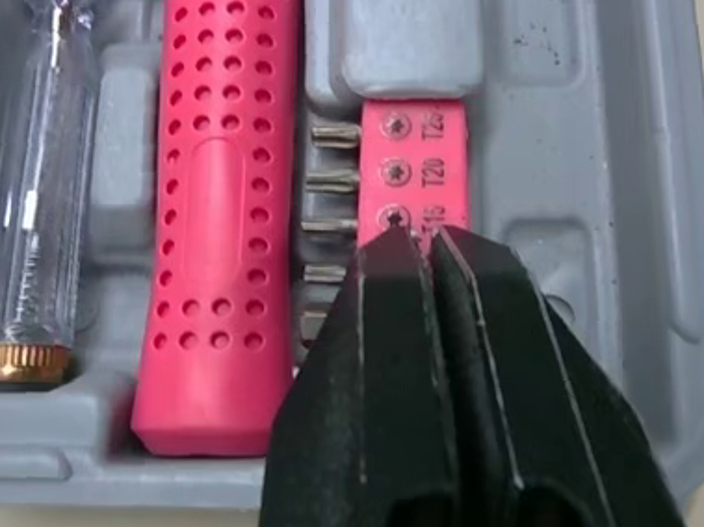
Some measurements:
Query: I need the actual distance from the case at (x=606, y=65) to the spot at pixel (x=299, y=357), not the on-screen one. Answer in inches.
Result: 2.8 in
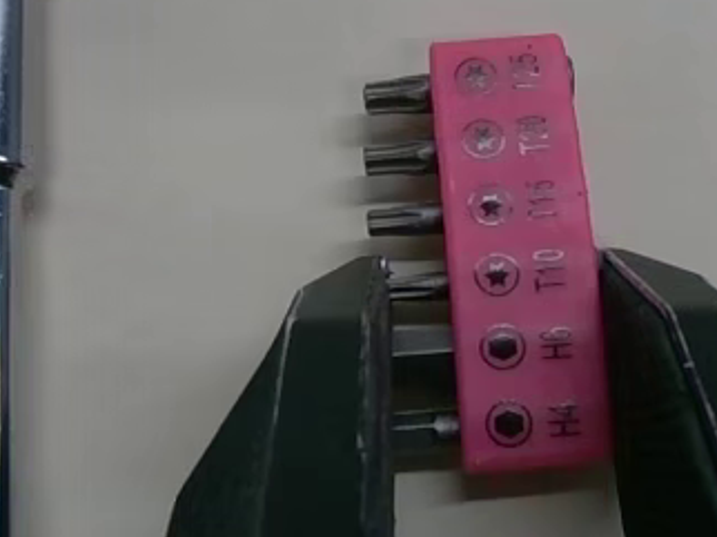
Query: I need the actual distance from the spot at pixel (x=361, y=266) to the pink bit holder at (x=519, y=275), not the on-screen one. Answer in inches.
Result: 0.7 in
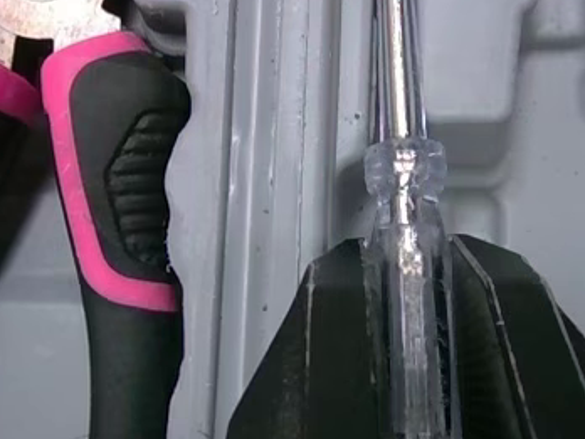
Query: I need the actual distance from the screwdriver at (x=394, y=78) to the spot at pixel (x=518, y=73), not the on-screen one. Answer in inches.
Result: 1.1 in
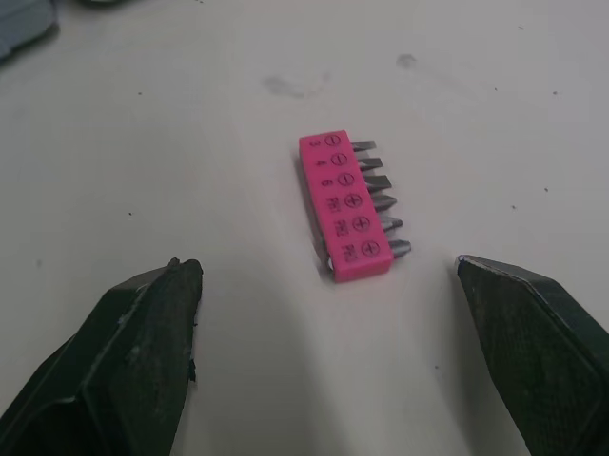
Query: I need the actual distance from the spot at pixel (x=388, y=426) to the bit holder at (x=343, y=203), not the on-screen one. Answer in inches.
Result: 2.3 in
